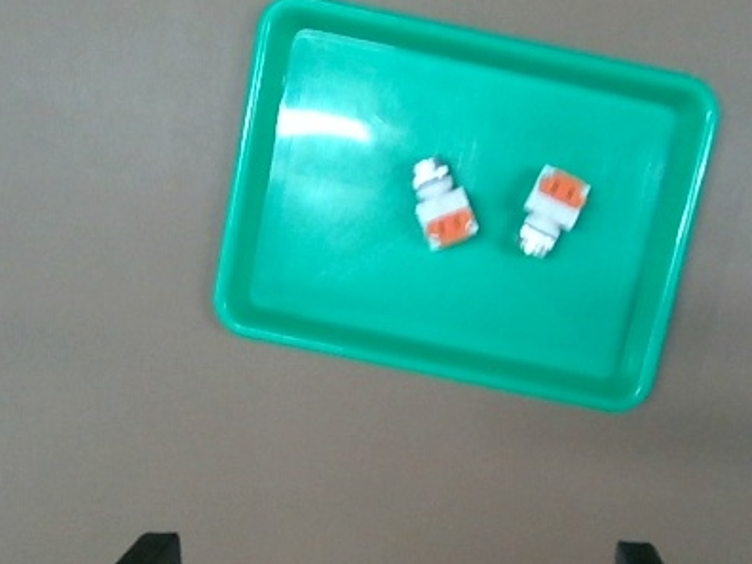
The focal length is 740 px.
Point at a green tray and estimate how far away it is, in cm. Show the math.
Pixel: (359, 90)
Endpoints: (237, 157), (683, 251)
Size in the image = √((683 − 237)² + (251 − 157)²) = 456 px
Physical size ≈ 33.5 cm
Depth = focal length × physical size ÷ size in the image = 740 × 33.5 ÷ 456 = 54.4 cm
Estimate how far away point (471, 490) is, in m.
0.594
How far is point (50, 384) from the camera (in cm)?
58.3
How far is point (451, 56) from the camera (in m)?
0.544
